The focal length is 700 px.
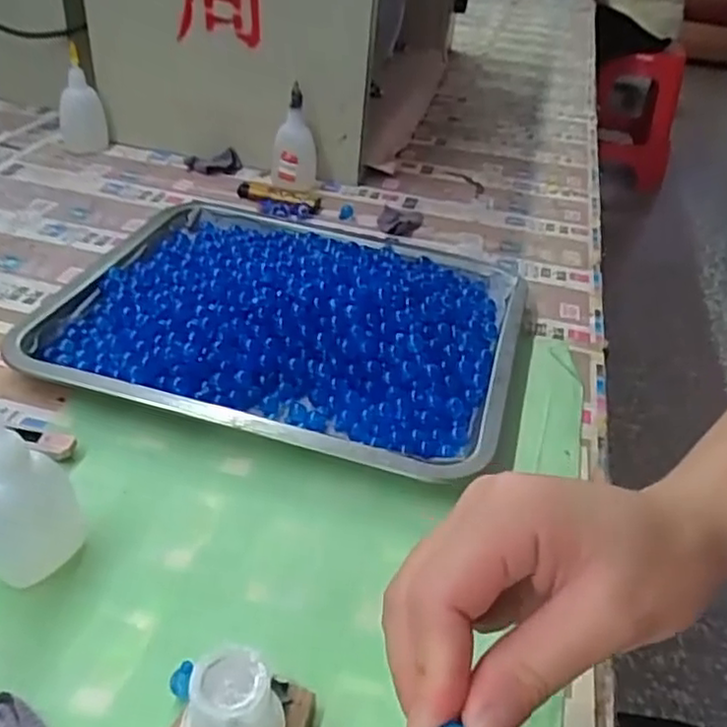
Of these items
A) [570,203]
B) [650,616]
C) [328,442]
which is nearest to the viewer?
[650,616]

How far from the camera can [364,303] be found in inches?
18.34

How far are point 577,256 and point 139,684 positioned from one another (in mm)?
512

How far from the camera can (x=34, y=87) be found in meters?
0.855

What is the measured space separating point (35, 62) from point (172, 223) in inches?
15.54

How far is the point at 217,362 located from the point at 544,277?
12.35 inches

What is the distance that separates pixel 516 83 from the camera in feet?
3.825

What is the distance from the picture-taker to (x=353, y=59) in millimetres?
872

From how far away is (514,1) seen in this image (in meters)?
1.765

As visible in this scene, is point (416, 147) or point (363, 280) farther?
point (416, 147)

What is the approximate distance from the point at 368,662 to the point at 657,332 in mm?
1739

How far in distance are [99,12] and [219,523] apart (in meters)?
0.640

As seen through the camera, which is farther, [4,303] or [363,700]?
[4,303]

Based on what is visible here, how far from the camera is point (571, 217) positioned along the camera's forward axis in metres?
0.718

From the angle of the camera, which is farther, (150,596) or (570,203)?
(570,203)

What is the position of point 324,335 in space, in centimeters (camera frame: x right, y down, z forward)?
(-2.5, -1.8, 45.6)

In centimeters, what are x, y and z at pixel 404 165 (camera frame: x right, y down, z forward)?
(4.6, -22.3, 79.0)

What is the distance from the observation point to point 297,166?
0.715 meters

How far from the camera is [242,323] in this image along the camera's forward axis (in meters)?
0.454

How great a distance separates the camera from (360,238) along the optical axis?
1.951 feet

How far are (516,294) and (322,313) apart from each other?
6.43 inches

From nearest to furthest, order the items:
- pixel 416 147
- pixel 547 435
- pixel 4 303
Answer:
pixel 547 435 < pixel 4 303 < pixel 416 147

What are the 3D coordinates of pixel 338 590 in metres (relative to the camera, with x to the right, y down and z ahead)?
(-0.012, 0.110, 0.337)
